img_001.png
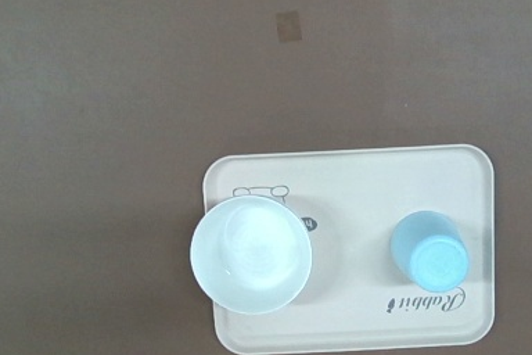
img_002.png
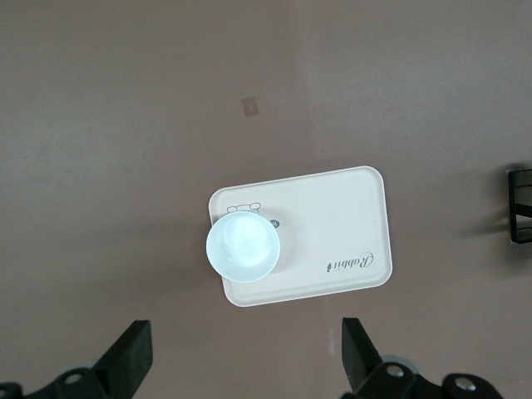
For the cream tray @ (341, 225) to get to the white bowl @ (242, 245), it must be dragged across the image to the left.
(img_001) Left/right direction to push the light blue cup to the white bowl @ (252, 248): left.
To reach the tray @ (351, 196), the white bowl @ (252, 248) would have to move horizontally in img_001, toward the right.
